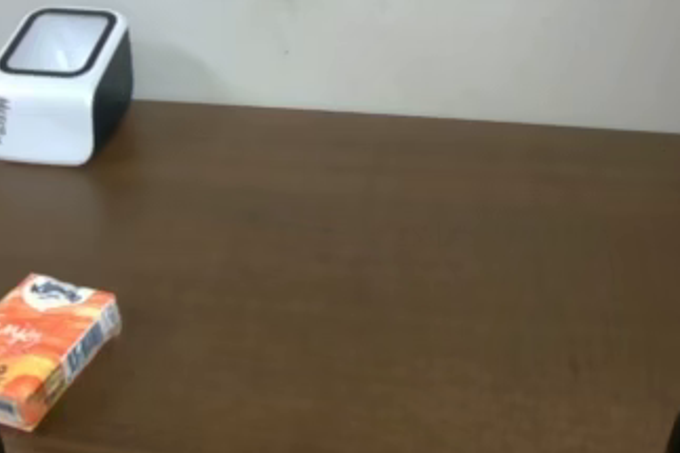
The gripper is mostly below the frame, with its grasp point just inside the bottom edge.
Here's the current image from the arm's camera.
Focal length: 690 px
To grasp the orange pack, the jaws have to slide left.
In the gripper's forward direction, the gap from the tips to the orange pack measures 16.6 centimetres.
